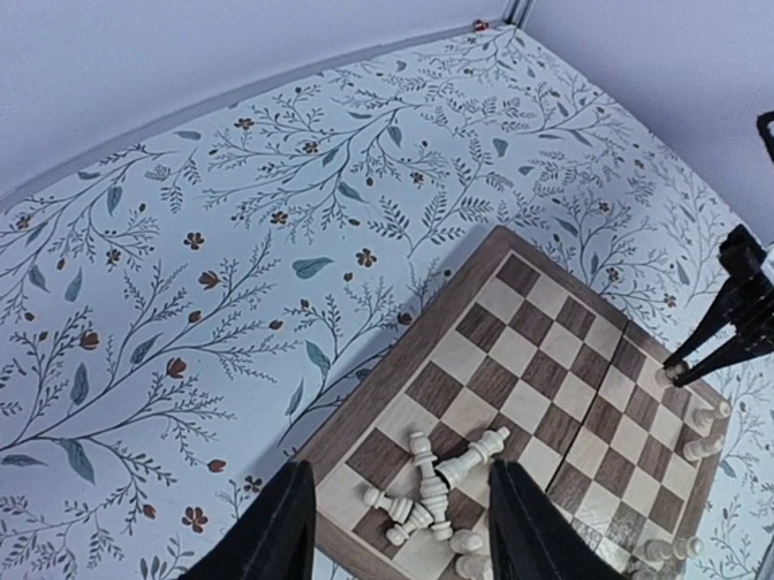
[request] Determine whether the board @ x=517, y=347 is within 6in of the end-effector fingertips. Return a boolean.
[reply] False
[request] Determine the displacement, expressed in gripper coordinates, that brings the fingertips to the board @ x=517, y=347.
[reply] Right: 3.3in, down: 4.6in, forward: 7.9in
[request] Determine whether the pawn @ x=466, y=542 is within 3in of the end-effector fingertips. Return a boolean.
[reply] False
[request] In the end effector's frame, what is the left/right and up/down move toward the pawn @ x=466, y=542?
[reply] Right: 1.5in, down: 6.7in
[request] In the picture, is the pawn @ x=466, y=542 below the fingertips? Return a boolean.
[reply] True
